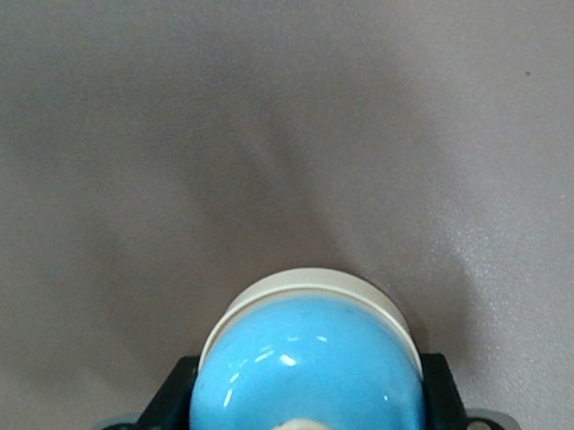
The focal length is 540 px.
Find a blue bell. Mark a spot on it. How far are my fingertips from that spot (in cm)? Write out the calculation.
Where the fingertips would meet: pixel (311, 376), depth ≈ 16.4 cm
Blue bell: pixel (308, 419), depth ≈ 11.3 cm
Forward = object depth - fingertip depth = 11.3 - 16.4 = -5.1 cm
Right of the fingertips ≈ 0.3 cm
Down from the fingertips ≈ -1.0 cm
Total distance = √(forward² + right² + down²) = √((-5.1)² + 0.3² + (-1.0)²) = 5.2 cm
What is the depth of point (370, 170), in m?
0.150
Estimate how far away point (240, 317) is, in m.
0.133
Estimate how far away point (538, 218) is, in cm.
15.2
